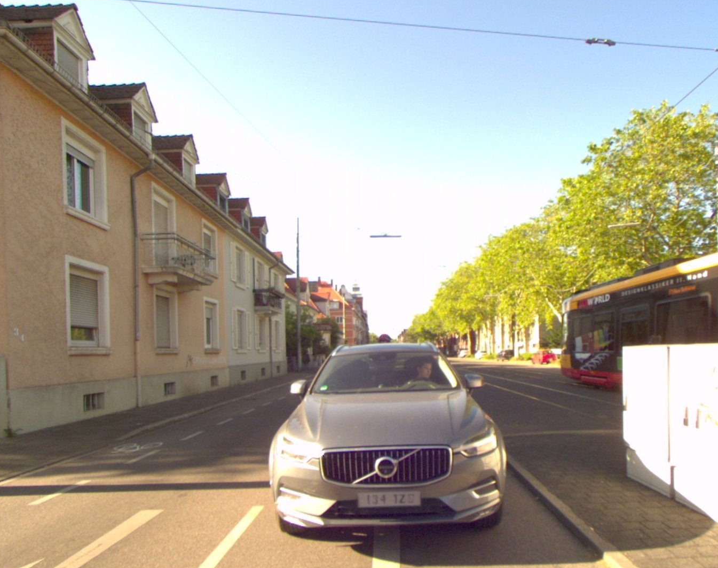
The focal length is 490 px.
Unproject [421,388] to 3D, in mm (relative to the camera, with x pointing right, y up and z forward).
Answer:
(749, -1234, 5565)

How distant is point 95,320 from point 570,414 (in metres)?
11.9

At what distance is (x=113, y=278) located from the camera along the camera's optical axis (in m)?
13.5

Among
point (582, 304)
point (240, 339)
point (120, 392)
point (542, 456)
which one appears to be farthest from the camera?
point (240, 339)

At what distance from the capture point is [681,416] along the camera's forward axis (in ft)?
12.9

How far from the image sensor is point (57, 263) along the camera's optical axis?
37.2 feet

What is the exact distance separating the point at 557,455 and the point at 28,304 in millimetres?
10449

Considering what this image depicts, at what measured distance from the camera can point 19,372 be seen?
32.2 feet

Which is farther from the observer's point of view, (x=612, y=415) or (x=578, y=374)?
(x=578, y=374)

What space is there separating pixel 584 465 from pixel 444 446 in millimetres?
3618

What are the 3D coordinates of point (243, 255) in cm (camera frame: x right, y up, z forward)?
(-588, 130, 2587)

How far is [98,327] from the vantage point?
12877 millimetres

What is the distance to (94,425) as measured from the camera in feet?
37.6

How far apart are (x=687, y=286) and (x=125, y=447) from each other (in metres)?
12.3

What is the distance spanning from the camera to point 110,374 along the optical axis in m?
12.9

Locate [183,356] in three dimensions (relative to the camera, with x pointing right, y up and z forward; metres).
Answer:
(-6.20, -2.63, 17.51)

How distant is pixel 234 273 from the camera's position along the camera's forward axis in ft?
78.4

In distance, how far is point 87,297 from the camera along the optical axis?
12615mm

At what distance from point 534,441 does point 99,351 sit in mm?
10902

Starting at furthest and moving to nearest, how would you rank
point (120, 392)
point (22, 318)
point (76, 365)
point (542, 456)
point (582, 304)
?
point (582, 304) > point (120, 392) > point (76, 365) > point (22, 318) > point (542, 456)

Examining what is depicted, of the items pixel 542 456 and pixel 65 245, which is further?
pixel 65 245

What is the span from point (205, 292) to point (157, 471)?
43.8ft

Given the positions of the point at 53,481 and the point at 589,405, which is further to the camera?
the point at 589,405
